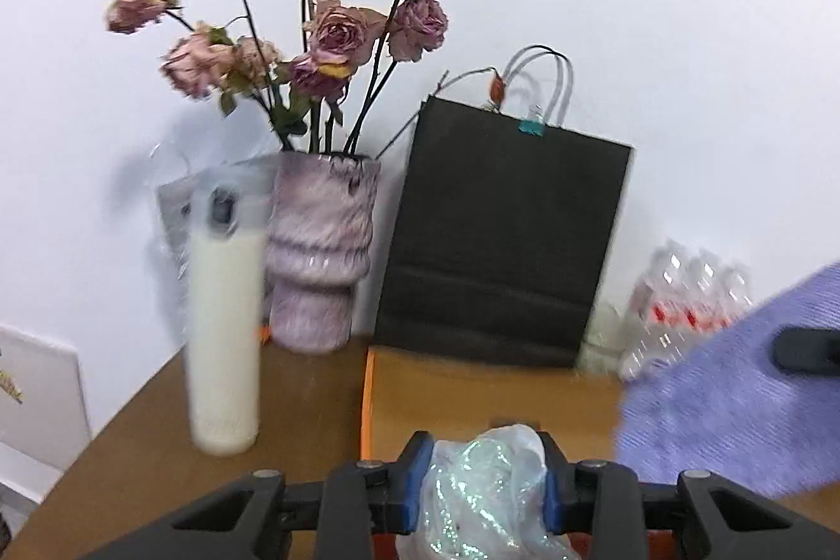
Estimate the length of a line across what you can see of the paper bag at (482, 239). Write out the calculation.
Actual size ≈ 24.7 cm
Edges: (396, 219), (603, 268)
Size in pixels = sqrt((603 - 396)^2 + (268 - 219)^2) = 213 px
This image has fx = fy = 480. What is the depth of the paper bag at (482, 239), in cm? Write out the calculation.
Distance from the camera = focal length * actual size / size in pixels = 480 * 24.7 / 213 = 55.7 cm
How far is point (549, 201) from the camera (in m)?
0.53
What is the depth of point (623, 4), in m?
0.53
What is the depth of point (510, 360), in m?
0.58
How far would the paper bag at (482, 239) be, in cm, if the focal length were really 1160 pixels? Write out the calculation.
Distance from the camera = focal length * actual size / size in pixels = 1160 * 24.7 / 213 = 134.5 cm
